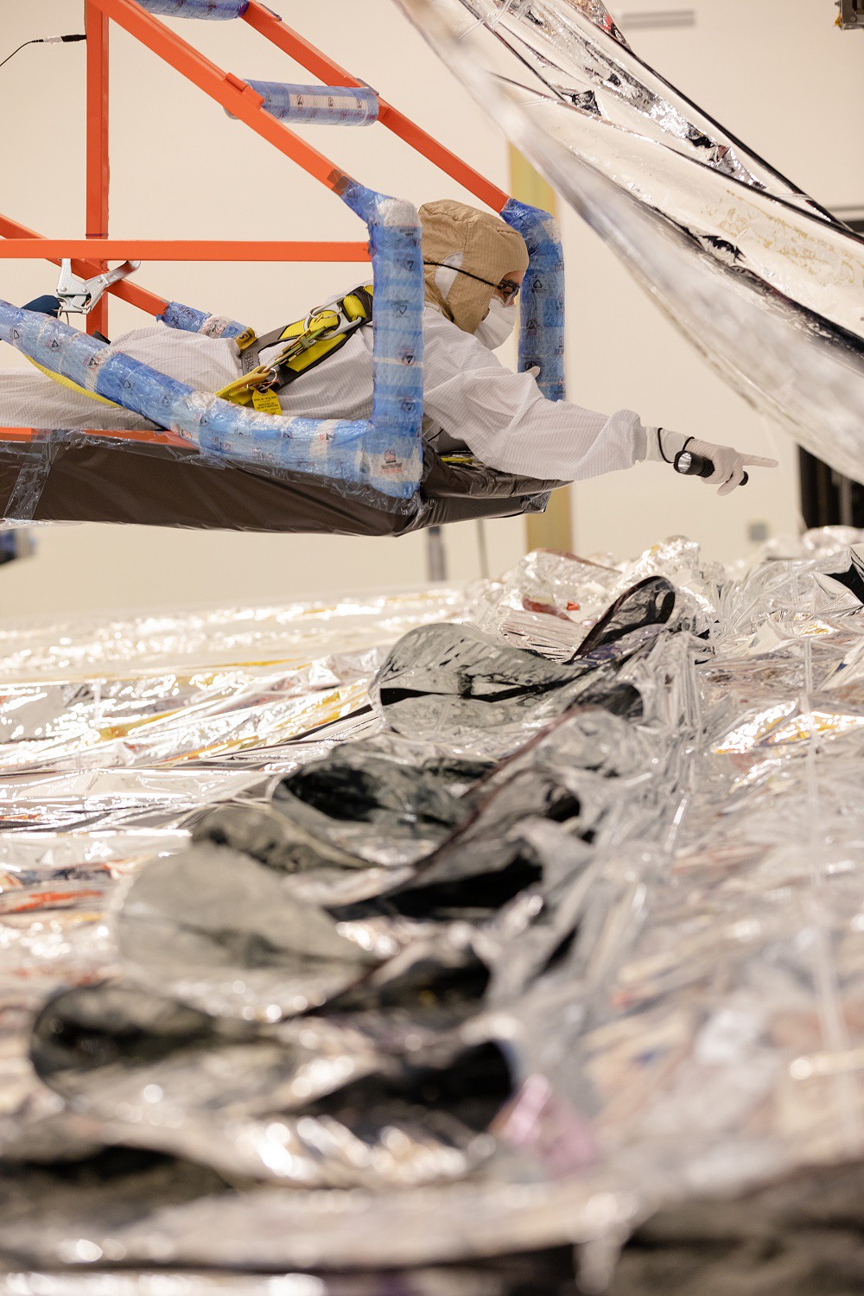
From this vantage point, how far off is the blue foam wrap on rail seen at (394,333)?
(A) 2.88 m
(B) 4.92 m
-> A
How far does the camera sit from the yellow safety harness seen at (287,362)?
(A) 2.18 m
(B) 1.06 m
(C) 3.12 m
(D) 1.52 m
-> C
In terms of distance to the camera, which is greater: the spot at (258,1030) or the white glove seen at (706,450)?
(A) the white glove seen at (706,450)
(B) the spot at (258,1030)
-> A
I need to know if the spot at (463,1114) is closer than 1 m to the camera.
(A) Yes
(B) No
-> B
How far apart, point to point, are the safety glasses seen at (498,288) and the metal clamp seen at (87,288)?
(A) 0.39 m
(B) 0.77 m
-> B
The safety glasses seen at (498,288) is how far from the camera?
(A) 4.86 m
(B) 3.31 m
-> B
